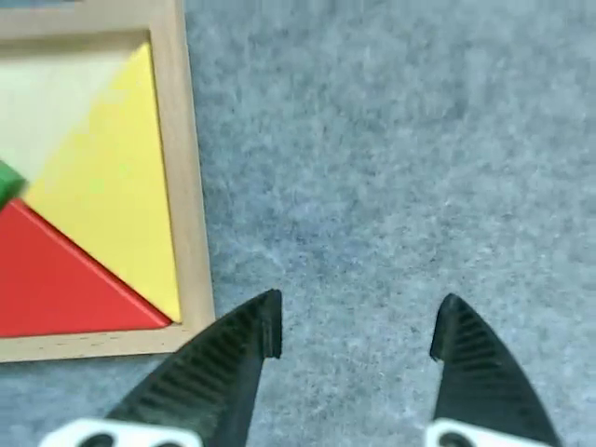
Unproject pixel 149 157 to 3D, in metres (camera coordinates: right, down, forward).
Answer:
(-0.053, -0.022, 0.140)

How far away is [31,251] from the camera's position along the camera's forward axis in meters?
0.144

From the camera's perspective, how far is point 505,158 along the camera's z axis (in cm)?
14.7

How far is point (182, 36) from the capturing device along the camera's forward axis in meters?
0.139

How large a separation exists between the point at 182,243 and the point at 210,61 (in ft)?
0.208

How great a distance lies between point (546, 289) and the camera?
0.503 feet

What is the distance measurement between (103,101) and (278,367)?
0.364 feet

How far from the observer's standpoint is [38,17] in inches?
5.59

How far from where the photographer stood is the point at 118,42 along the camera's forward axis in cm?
14.2

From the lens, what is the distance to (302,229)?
152 millimetres

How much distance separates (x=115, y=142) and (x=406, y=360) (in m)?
0.128

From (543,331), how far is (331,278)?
0.080 metres

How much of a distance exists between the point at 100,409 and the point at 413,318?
12.2 cm

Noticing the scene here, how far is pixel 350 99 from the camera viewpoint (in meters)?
0.146

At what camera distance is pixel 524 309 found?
15.4cm

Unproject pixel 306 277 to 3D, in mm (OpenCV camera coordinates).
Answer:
(-1, 20, 154)

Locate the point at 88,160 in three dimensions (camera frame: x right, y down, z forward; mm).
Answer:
(-73, -21, 140)

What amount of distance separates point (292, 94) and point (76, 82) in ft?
0.248
